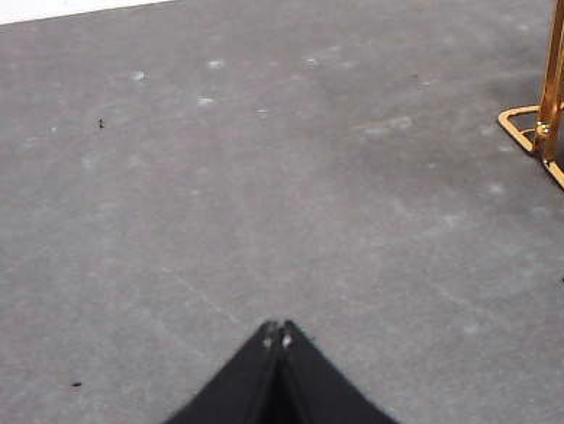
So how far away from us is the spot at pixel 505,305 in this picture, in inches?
11.6
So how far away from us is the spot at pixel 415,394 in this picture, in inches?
10.2
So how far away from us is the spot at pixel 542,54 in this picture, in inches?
19.9
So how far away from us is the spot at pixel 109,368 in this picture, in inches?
11.2
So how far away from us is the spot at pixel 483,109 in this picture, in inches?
17.5
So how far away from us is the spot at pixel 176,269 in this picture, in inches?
13.2
